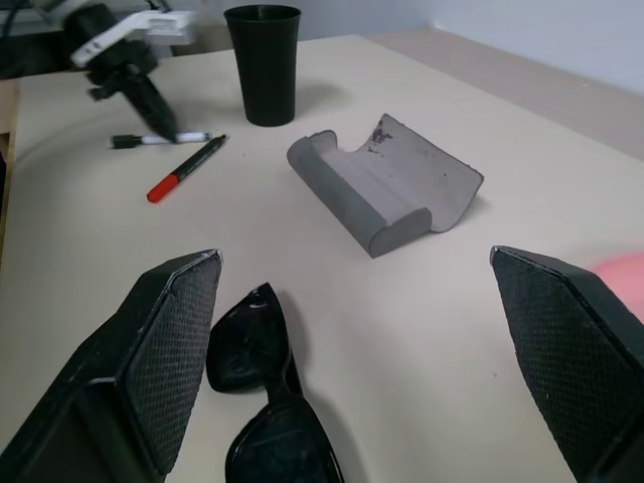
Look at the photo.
Euclidean point (158, 134)–point (178, 419) (inches) = 16.4
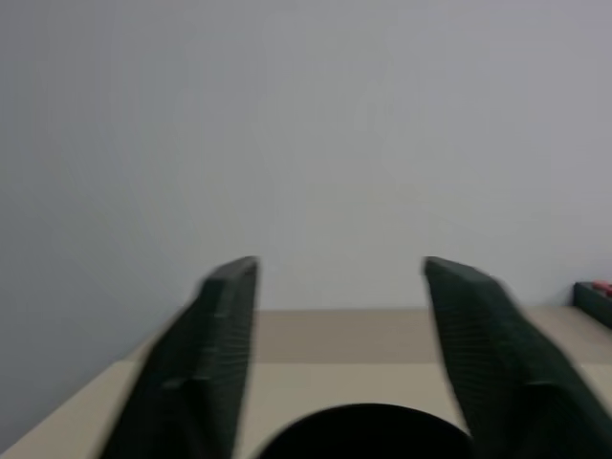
Euclidean point (563, 360)–point (247, 351) (inches) = 2.3
